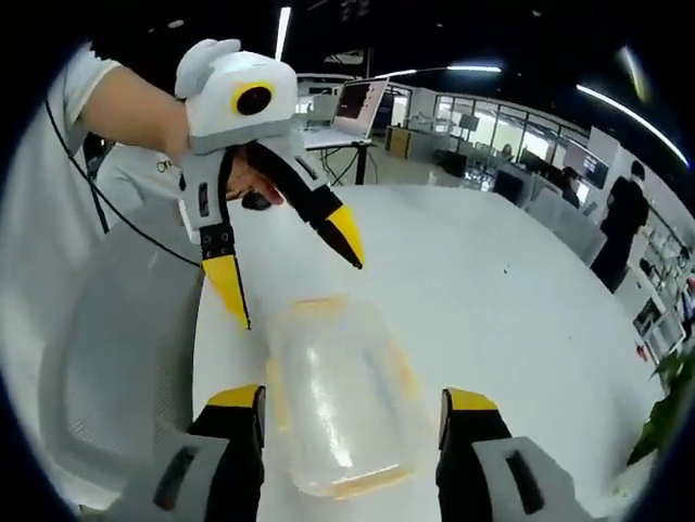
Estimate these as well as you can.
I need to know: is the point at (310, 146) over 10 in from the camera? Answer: Yes.
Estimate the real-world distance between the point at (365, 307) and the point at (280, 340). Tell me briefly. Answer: Just about 5.0 in.
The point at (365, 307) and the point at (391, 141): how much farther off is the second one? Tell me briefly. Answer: Roughly 163.8 in farther from the camera.
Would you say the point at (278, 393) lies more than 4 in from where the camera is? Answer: Yes.
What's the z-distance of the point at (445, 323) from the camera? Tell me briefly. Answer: Somewhere near 12.2 in.
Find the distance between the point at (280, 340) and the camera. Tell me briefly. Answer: Depth: 10.7 in.
